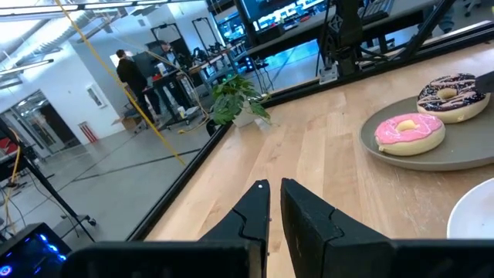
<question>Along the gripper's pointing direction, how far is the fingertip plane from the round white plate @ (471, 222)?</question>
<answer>86 millimeters from the fingertips.</answer>
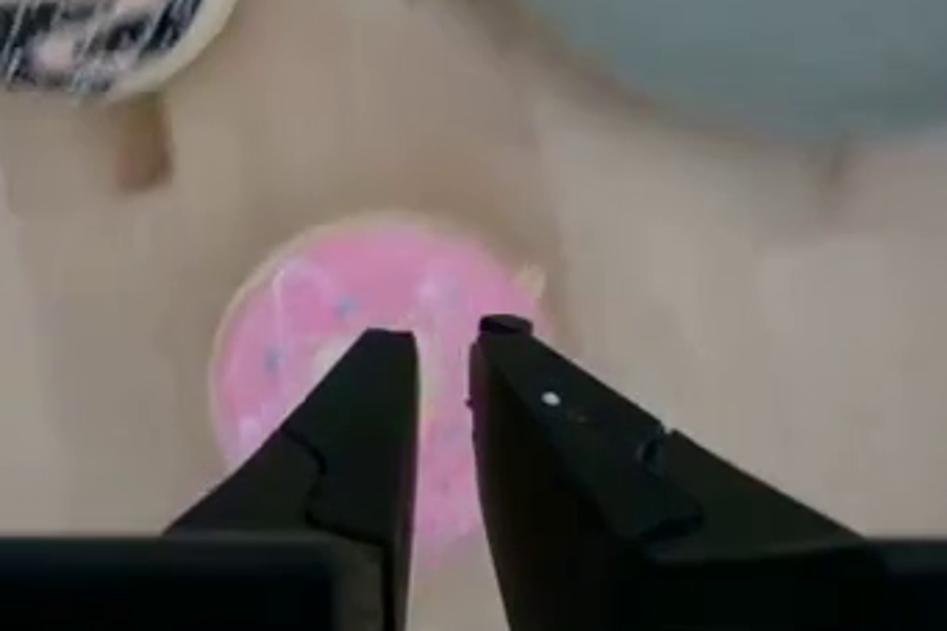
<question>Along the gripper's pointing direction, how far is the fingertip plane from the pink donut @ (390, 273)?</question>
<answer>93 millimeters from the fingertips.</answer>
